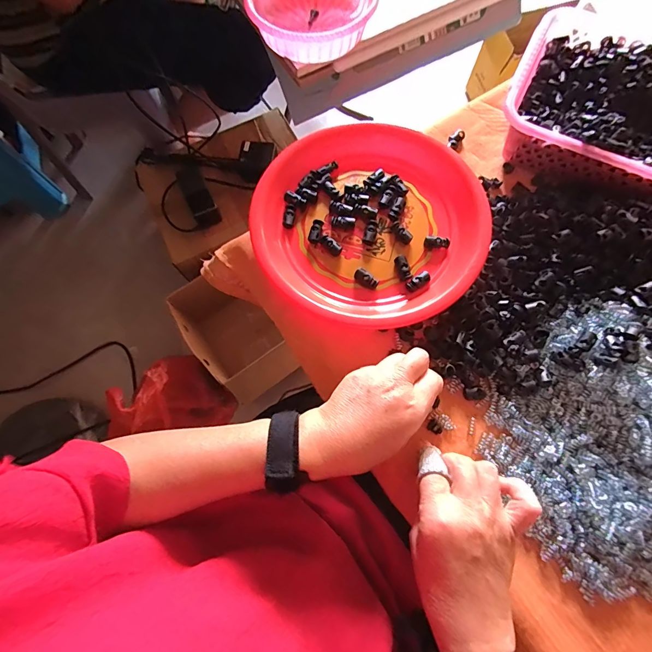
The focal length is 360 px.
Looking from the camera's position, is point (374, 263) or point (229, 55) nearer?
point (374, 263)

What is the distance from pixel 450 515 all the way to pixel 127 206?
1110 mm

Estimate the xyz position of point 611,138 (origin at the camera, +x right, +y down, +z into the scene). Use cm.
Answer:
(30.2, -19.8, 38.5)

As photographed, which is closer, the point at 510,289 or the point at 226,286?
the point at 510,289

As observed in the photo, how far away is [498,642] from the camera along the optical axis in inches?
10.27

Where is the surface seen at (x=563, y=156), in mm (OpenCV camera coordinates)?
(274, -195, 420)

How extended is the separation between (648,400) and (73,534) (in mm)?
482

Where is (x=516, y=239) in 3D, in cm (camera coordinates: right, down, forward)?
(21.9, -9.9, 41.7)

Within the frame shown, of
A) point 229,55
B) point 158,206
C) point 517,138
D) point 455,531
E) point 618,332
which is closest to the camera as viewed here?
point 455,531

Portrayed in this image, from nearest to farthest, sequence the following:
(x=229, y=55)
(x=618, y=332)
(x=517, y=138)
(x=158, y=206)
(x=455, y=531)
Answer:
1. (x=455, y=531)
2. (x=618, y=332)
3. (x=517, y=138)
4. (x=158, y=206)
5. (x=229, y=55)

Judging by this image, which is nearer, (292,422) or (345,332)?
(292,422)

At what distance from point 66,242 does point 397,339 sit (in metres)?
1.023

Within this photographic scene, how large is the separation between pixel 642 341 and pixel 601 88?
31.2 cm

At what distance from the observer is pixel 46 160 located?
100.4 cm

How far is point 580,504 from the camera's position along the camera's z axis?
0.335 meters

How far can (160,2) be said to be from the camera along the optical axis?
2.781 ft

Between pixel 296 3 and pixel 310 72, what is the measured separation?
11.4 centimetres

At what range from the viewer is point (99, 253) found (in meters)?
1.007

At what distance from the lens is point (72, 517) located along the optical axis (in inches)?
9.70

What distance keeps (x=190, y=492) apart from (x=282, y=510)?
10.0 cm

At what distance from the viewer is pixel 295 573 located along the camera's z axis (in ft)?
1.038

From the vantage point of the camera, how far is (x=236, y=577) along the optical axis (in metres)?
0.293

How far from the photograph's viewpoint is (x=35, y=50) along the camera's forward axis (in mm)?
644
